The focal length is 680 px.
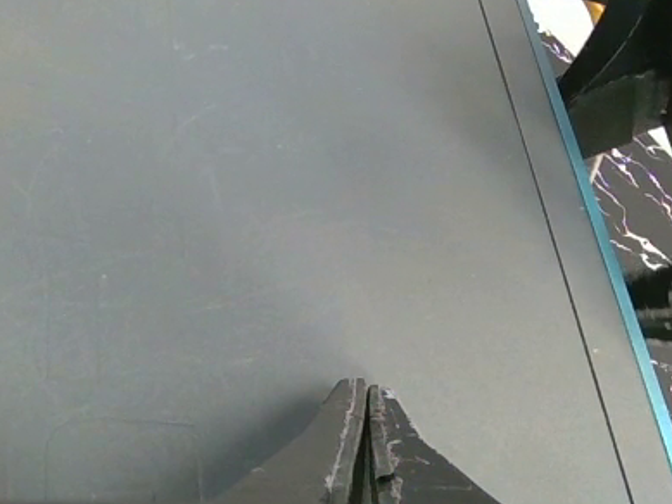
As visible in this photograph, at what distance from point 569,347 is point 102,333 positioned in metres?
0.118

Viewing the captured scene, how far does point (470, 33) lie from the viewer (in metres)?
0.229

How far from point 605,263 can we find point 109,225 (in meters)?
0.138

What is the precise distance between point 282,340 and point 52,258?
5.2cm

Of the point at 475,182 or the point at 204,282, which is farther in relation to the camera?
the point at 475,182

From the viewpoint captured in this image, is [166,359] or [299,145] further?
[299,145]

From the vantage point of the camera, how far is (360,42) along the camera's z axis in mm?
212

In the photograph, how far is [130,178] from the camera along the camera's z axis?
161 millimetres

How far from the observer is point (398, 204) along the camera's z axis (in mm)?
186

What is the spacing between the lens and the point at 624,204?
2.155ft

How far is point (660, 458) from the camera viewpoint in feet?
0.553

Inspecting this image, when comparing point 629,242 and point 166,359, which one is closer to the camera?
point 166,359

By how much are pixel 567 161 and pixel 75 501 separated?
169 millimetres

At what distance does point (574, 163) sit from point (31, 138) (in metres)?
0.155

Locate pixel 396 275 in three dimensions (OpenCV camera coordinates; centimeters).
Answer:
(1.6, 0.6, 17.4)

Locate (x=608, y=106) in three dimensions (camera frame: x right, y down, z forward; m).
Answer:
(0.104, -0.055, 0.256)

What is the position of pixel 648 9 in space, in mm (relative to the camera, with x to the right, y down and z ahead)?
(97, -75, 210)

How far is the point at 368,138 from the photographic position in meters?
0.195

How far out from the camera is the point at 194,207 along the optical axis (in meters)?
0.162

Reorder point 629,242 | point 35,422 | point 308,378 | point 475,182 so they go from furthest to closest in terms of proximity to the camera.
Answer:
point 629,242, point 475,182, point 308,378, point 35,422

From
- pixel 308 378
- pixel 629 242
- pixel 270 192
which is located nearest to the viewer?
pixel 308 378

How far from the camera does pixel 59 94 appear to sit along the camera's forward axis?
0.546 feet

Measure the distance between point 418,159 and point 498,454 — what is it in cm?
8.6
